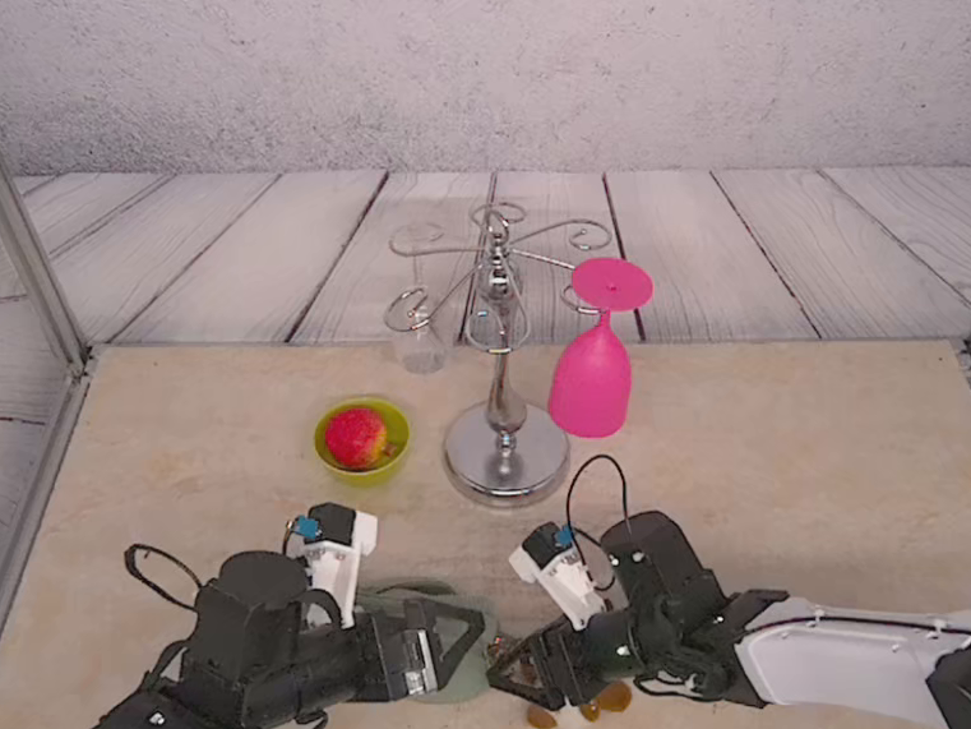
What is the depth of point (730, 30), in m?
0.96
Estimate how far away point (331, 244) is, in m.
1.15
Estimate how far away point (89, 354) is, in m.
1.27
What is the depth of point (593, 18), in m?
0.95
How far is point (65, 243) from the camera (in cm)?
115.2
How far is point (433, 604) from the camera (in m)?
0.69
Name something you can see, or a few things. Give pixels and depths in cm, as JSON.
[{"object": "silver glass holder stand", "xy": [505, 453], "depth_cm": 111.3}, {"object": "clear hanging glass", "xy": [421, 340], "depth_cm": 106.3}, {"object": "pink wine glass", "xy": [591, 384], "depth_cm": 95.1}, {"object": "green bowl", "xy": [397, 429], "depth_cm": 109.9}, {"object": "red apple", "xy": [354, 435], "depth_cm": 106.8}]
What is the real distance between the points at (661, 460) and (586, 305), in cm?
33.1
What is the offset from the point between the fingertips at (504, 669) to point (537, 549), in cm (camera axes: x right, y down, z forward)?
2.7, -11.6, -4.8
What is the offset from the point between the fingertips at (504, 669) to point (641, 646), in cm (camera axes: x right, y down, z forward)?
10.8, -4.5, -10.0
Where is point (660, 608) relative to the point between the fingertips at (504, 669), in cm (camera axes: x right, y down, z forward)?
11.4, -8.6, -15.0
